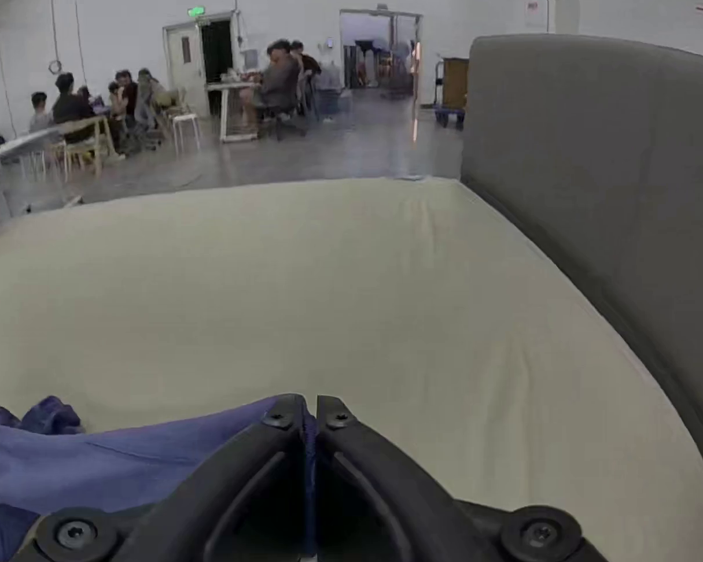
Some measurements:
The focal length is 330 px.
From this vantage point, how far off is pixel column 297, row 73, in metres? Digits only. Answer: 3.396
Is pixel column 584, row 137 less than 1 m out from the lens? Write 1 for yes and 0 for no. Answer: 1
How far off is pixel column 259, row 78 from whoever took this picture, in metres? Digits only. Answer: 3.304
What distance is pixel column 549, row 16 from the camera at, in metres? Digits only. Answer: 4.450
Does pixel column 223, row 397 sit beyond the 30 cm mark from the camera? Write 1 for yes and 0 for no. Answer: 1
